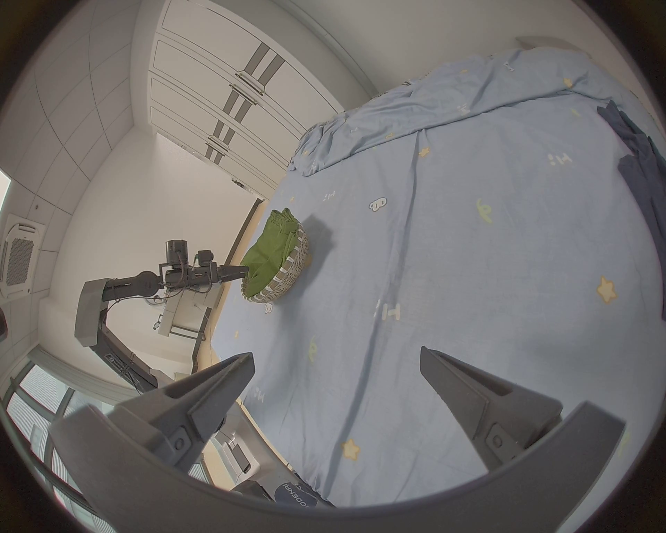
| the spot at column 453, row 299 compared to the spot at column 197, row 163, nearer | the spot at column 453, row 299 |
| the spot at column 330, row 379 range from camera | 29.5 cm |
| the spot at column 200, row 321 camera range | 263.7 cm |
| the spot at column 385, row 269 or the spot at column 238, row 296 nearer camera | the spot at column 385, row 269 |
| the spot at column 203, row 309 depth estimate | 267.9 cm |
